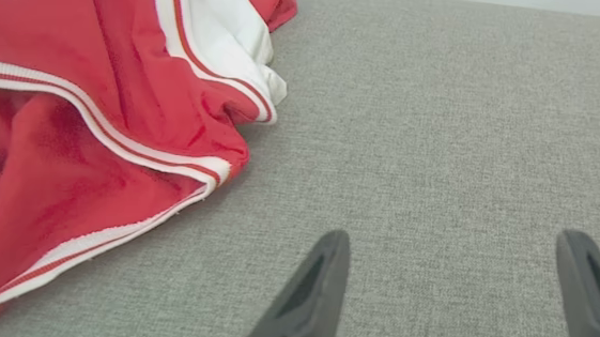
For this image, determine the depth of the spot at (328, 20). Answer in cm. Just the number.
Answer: 36.2
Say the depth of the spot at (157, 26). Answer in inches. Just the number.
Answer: 10.9
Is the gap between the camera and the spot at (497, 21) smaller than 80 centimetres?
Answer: Yes.
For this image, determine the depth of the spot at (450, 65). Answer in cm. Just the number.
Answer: 30.1
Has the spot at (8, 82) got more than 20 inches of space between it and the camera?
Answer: No.
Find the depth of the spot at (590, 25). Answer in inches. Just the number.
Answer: 13.9
